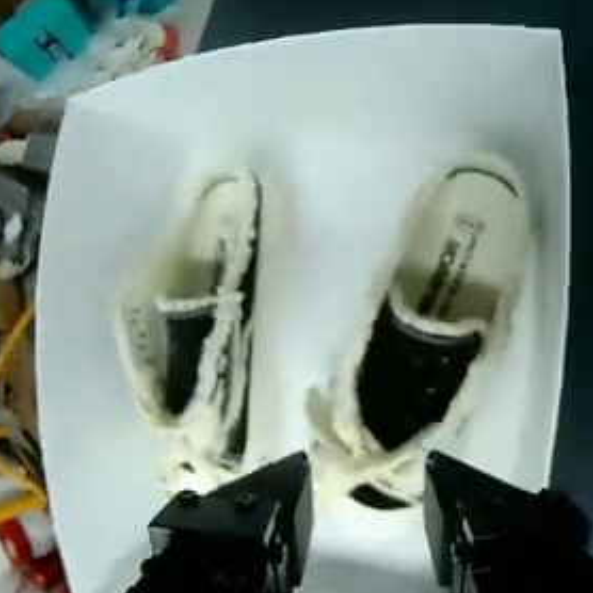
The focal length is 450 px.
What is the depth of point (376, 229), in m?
0.317
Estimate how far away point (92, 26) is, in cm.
115.8
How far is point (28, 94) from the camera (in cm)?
124.0
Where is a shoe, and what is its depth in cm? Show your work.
Pixel: (404, 391)
Edge pixels: (370, 304), (487, 366)
Span in the image = sqrt((487 - 370)**2 + (366 - 304)**2) = 132 px
Actual span ~ 7.0 cm
Depth = focal length * actual span / span in the image = 450 * 7.0 / 132 = 23.9 cm
